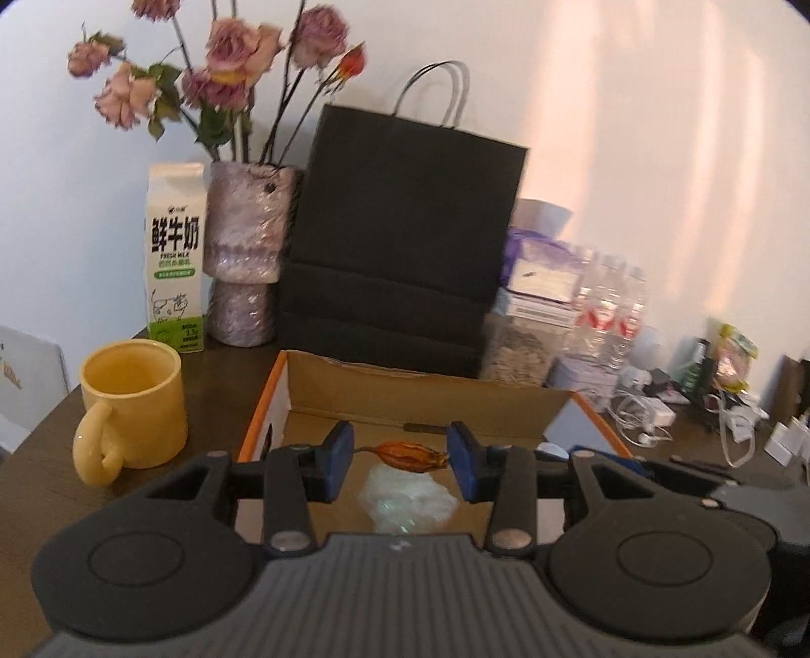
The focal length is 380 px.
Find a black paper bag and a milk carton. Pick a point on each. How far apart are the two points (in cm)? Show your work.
Black paper bag: pixel (405, 243), depth ≈ 44.2 cm
Milk carton: pixel (174, 263), depth ≈ 37.8 cm
Offset in the image plane ≈ 27.0 cm
Depth offset = 44.2 - 37.8 = 6.4 cm
Straight-line distance = sqrt(offset in the image plane^2 + depth offset^2) = sqrt(27.0^2 + 6.4^2) = 27.7 cm
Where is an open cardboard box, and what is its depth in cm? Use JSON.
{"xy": [430, 400], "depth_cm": 39.3}
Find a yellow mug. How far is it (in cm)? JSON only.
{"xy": [133, 400], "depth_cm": 22.7}
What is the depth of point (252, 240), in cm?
42.0
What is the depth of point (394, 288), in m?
0.462
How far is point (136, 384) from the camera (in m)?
0.294
